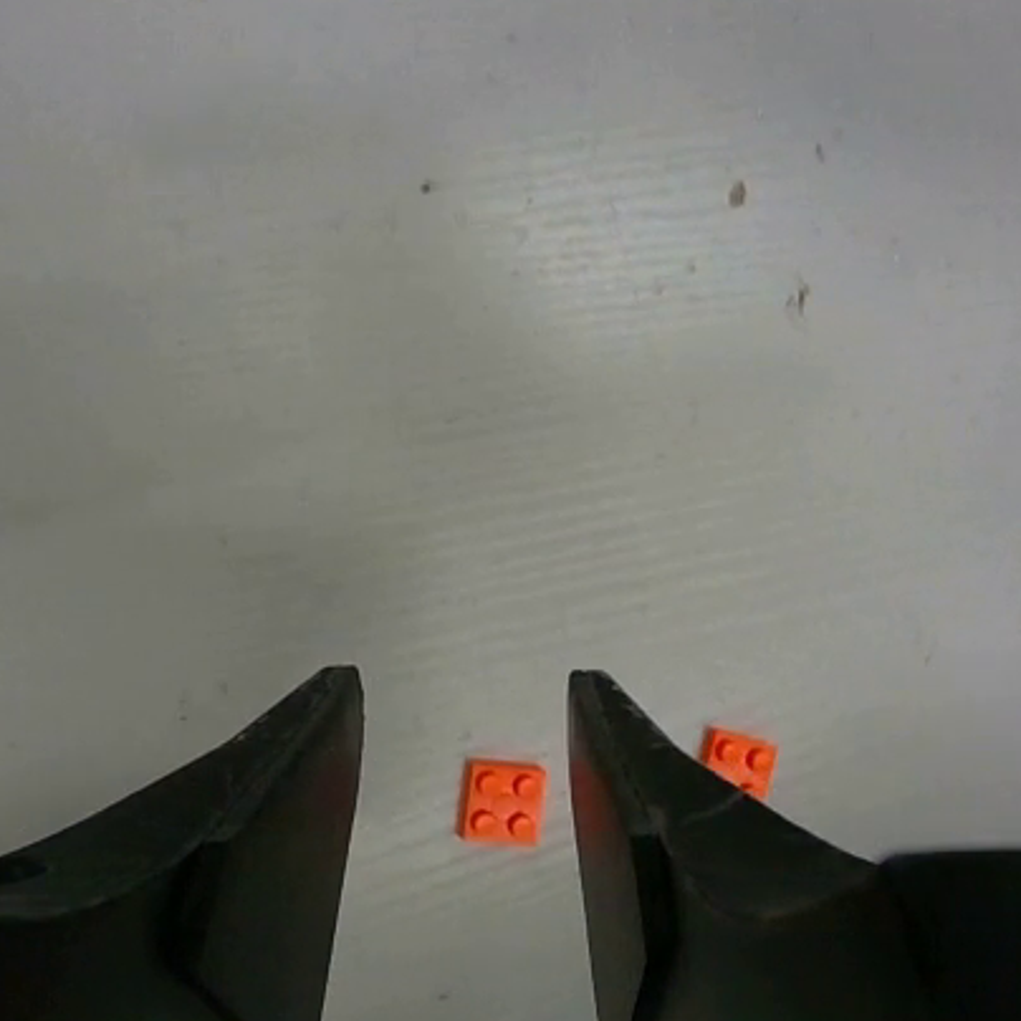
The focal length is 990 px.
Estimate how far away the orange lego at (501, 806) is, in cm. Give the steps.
Physical span ≈ 1.7 cm
Opposite edges: (497, 845), (506, 762)
Span in the image = √((506 - 497)² + (845 - 762)²) = 83 px
Depth = focal length · physical span / span in the image = 990 · 1.7 / 83 = 20.3 cm
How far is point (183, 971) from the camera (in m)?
0.067
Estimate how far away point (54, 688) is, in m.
0.179
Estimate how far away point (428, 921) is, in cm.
20.0
